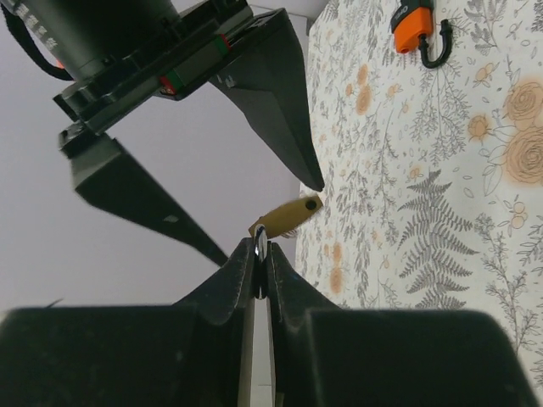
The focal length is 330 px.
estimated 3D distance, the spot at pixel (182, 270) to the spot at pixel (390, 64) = 19.3 in
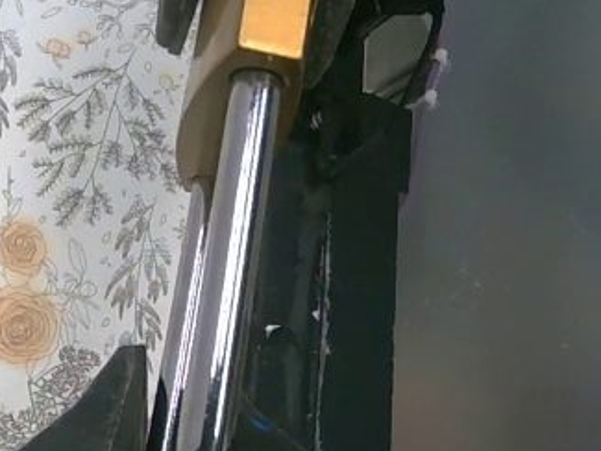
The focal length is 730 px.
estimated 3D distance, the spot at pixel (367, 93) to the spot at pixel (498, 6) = 6.9 in
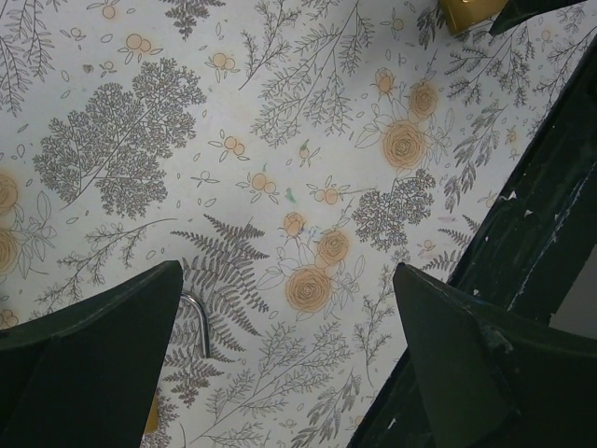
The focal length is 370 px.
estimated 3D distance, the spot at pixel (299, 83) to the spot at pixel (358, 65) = 2.0 in
